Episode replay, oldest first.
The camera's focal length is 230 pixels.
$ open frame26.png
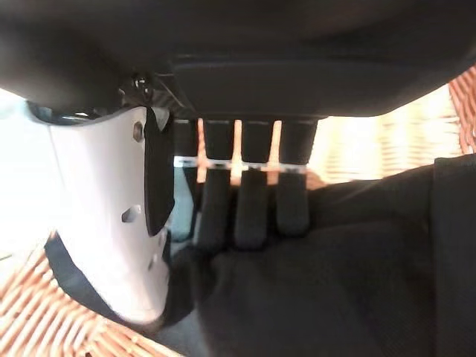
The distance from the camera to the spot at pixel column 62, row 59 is 50 mm.
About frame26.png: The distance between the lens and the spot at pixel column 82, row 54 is 51 mm.
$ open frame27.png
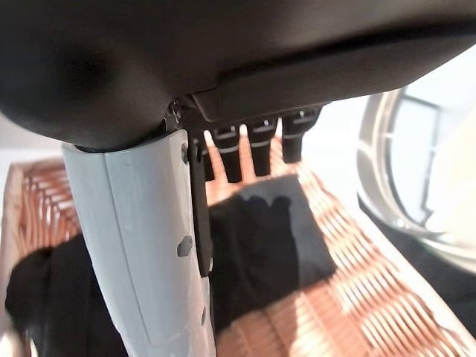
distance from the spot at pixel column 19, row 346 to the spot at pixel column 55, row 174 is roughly 140 mm
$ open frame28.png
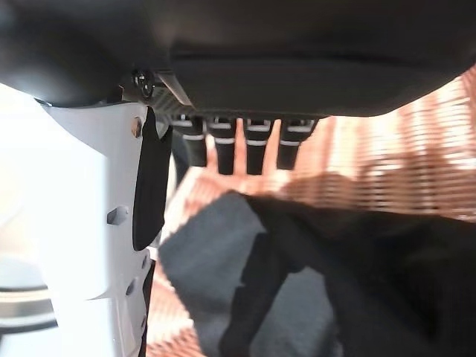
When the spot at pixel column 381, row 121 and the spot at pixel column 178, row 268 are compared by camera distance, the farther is the spot at pixel column 178, row 268.
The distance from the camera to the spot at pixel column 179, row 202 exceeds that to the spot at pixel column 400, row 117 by 96 mm.
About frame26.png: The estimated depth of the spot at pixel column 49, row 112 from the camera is 60 mm.
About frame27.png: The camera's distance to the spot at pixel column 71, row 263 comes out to 203 mm.
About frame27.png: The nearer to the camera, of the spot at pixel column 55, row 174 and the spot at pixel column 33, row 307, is the spot at pixel column 33, row 307.
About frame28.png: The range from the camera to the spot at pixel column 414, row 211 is 193 mm.
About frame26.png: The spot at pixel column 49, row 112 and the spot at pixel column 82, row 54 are 21 mm apart.
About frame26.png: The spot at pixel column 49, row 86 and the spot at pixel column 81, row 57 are 11 mm apart.
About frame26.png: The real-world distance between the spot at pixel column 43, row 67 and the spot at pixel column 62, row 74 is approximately 4 mm.
